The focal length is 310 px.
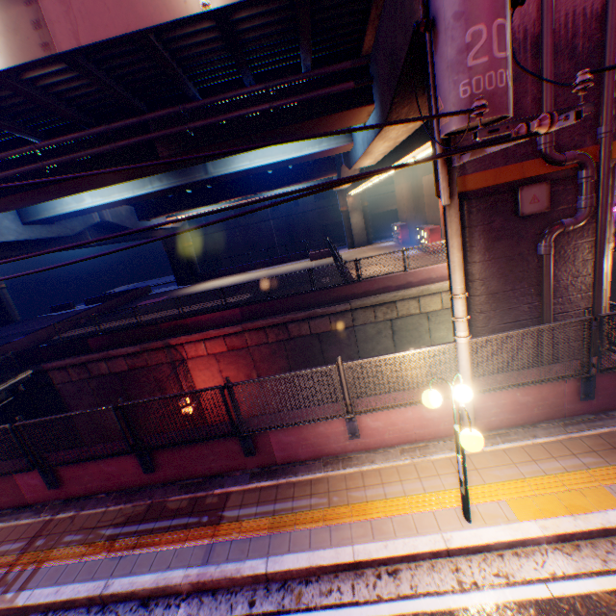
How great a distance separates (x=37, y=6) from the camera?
628 centimetres

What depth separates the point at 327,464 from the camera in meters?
6.46

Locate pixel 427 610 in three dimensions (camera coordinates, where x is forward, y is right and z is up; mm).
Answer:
(4059, 1579, -3989)

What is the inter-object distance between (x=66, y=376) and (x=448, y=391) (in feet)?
69.0

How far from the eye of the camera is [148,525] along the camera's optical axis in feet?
19.8

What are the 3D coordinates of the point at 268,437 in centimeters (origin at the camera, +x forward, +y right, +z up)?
(656, -85, -276)

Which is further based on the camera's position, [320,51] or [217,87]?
[217,87]

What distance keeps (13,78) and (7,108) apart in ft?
6.25

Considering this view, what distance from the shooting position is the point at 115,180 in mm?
11688

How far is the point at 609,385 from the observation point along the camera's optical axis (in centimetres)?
605

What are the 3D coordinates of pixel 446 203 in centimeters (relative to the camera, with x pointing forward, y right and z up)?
(476, 214, 161)

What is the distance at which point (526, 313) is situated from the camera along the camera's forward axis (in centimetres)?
721

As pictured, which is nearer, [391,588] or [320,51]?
[391,588]

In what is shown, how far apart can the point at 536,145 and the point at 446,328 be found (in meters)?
12.0

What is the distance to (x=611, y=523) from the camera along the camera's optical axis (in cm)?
437

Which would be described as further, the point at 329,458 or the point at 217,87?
the point at 217,87

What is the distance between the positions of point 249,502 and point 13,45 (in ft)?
34.8

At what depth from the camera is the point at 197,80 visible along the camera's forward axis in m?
8.95

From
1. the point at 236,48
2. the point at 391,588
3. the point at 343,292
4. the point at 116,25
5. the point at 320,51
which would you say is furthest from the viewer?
the point at 343,292

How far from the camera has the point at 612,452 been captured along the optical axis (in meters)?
5.38

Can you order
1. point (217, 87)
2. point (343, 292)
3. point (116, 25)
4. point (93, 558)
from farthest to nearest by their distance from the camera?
1. point (343, 292)
2. point (217, 87)
3. point (116, 25)
4. point (93, 558)

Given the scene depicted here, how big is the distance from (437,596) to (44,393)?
22881 millimetres

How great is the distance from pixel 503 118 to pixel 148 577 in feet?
28.1
